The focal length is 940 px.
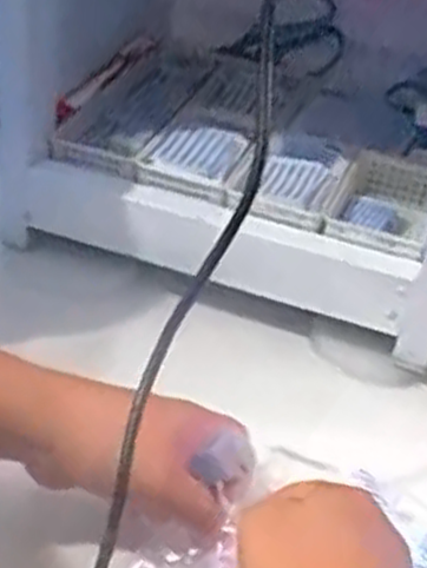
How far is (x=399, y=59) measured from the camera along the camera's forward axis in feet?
2.776

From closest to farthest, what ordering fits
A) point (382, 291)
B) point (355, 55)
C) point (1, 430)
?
point (1, 430), point (382, 291), point (355, 55)

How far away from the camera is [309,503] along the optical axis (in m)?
0.436

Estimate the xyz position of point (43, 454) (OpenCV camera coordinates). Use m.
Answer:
(-0.090, 0.090, 0.488)

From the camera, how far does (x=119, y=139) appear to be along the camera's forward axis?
29.18 inches

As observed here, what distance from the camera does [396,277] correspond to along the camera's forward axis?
2.207 feet

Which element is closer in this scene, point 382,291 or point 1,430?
point 1,430

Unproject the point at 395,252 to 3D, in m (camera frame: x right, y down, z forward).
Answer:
(0.128, -0.021, 0.670)

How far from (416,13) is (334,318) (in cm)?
27.3

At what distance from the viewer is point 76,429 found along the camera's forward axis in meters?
0.486

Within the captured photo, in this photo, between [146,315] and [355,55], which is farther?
[355,55]

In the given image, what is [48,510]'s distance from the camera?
0.547 metres

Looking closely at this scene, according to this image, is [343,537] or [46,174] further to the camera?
[46,174]

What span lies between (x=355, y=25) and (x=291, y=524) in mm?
621

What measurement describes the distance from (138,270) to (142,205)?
71 millimetres

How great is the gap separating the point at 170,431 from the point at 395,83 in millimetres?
469

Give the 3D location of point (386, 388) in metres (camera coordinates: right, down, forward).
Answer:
(0.129, 0.078, 0.704)

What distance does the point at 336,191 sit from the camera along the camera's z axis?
2.445 feet

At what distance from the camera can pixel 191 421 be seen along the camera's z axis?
0.533 m

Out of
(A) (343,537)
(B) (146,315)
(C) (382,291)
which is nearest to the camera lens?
(A) (343,537)

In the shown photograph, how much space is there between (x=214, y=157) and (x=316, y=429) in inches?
9.19

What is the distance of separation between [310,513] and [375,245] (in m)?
0.290

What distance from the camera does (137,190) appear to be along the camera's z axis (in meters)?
0.725
